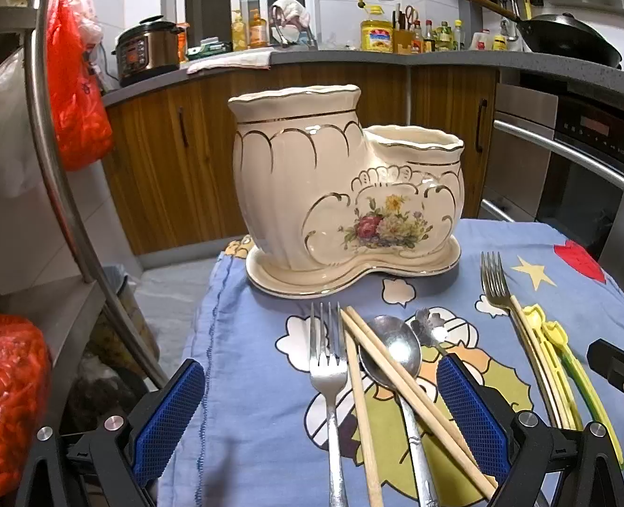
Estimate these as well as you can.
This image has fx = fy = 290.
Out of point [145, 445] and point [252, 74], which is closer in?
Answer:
point [145, 445]
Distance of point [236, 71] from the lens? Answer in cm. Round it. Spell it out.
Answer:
eighty-two centimetres
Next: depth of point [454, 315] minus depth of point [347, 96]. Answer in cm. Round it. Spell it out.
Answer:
five centimetres
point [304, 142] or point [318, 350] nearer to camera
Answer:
point [304, 142]
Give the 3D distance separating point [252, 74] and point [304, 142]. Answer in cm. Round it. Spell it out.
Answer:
ninety centimetres
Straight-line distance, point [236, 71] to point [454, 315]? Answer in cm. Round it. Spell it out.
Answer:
ninety-eight centimetres
